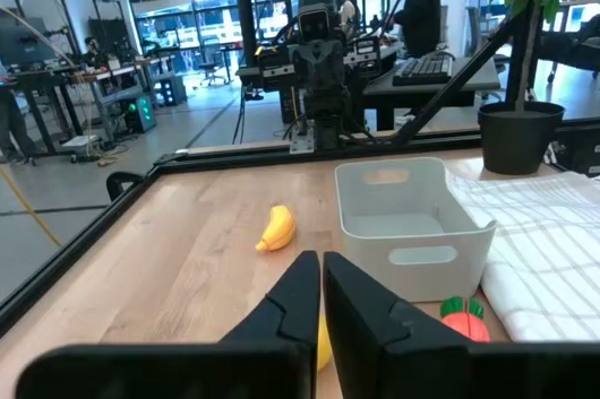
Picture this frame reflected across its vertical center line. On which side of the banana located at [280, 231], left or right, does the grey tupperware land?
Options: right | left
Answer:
left
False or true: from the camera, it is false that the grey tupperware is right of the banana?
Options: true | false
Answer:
false
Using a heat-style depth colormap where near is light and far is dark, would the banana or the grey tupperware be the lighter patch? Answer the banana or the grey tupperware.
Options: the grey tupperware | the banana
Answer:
the grey tupperware
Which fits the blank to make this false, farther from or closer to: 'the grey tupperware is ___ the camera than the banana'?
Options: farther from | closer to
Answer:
farther from
